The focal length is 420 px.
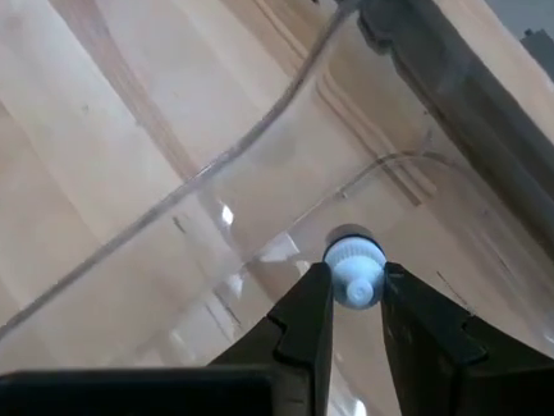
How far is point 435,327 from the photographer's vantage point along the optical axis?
6.8 cm

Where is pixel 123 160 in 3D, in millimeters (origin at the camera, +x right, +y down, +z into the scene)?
(-63, -20, 180)

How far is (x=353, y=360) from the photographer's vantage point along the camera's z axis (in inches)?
6.15

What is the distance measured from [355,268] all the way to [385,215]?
0.056 m

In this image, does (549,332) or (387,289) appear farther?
(549,332)

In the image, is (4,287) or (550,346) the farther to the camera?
(4,287)

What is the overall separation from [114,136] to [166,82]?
3.2 centimetres

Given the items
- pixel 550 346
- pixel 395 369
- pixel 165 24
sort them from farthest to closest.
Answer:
1. pixel 165 24
2. pixel 550 346
3. pixel 395 369

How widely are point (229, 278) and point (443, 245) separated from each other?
8.4cm

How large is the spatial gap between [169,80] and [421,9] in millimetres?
104

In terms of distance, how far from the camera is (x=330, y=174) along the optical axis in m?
0.162

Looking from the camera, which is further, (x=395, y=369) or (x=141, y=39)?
(x=141, y=39)

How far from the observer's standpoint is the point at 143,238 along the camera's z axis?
177 mm

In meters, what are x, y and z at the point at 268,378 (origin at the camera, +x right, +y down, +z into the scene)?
(-0.001, 0.015, 0.036)

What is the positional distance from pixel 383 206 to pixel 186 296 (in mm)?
86

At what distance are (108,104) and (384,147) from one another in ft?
0.385

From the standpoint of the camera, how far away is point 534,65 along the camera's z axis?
5.67 inches

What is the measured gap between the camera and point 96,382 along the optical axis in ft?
0.121

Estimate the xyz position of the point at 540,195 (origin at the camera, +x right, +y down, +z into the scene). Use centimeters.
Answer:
(8.9, -0.4, 13.1)

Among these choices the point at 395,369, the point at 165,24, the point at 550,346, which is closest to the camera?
the point at 395,369

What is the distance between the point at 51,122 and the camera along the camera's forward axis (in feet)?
0.617

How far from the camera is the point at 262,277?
0.165m

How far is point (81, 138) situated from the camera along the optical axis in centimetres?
18.5
